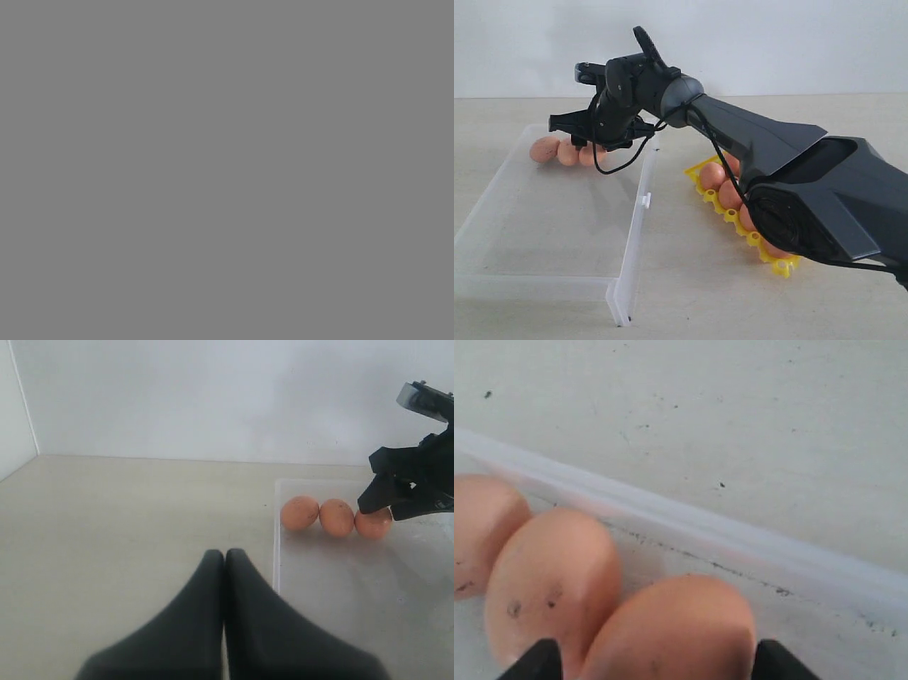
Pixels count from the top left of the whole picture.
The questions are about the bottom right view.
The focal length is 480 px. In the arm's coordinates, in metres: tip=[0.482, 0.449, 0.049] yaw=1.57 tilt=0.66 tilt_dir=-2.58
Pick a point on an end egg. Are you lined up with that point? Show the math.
End egg: at (667, 668)
Spot straight below the gripper: (658, 673)
Gap right in the picture ~ 0.004 m
Gap up in the picture ~ 0.001 m
Picture right, in the arm's axes = (cos(yaw), sin(yaw)) = (cos(1.57), sin(1.57)) = (0.001, 1.000)
Picture up, in the arm's axes = (-sin(yaw), cos(yaw)) = (-1.000, 0.001)
Move = gap right * picture right + gap up * picture up = 0.004 * (0.001, 1.000) + 0.001 * (-1.000, 0.001) = (-0.001, 0.004) m
Target = tip + move = (0.482, 0.449) + (-0.001, 0.004) = (0.481, 0.453) m
Distance to move = sqrt((-0.001)**2 + 0.004**2) = 0.004 m
Lined up (within 0.02 m)? 0.004 < 0.02, so yes
